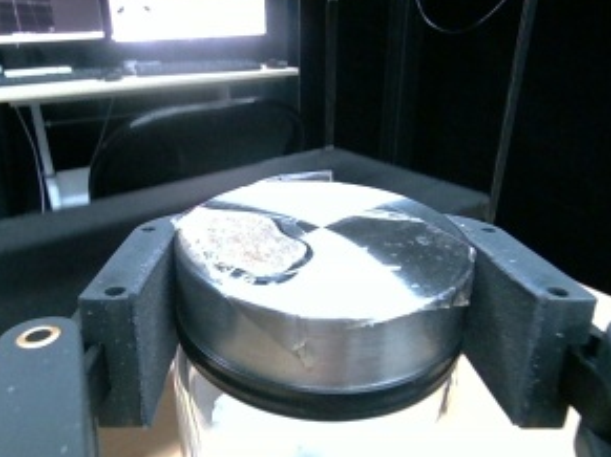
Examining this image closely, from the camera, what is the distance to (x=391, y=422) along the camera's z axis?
0.234 ft

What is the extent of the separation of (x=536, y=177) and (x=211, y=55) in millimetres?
1303

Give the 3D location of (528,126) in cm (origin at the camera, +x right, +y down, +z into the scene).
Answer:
(55.1, -25.4, 117.8)

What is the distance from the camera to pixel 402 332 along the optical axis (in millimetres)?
67

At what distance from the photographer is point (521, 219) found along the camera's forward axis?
4.067 ft

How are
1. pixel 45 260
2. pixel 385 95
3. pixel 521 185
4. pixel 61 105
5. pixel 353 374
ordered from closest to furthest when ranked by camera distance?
pixel 353 374
pixel 45 260
pixel 521 185
pixel 385 95
pixel 61 105

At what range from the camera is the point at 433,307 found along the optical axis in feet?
0.230

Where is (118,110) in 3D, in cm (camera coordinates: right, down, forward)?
(-75.3, -47.8, 176.8)

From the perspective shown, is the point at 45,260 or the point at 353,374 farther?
the point at 45,260

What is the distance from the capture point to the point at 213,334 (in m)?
0.071

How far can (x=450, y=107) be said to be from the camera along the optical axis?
1.355 metres

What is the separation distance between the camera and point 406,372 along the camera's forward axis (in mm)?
70

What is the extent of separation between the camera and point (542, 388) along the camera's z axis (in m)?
0.073

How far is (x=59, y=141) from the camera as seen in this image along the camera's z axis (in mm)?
1728

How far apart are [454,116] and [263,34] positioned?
0.919m

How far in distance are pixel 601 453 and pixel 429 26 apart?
1469 millimetres

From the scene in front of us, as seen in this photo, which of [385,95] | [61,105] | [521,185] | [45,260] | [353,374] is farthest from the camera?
[61,105]

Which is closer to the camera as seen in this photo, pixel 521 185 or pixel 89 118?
pixel 521 185

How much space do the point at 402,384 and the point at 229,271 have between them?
0.103ft

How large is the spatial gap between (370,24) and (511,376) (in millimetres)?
1483

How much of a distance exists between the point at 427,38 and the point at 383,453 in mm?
1472

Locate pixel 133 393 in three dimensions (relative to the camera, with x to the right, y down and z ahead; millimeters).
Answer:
(-27, 26, 69)

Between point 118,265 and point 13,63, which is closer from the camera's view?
point 118,265
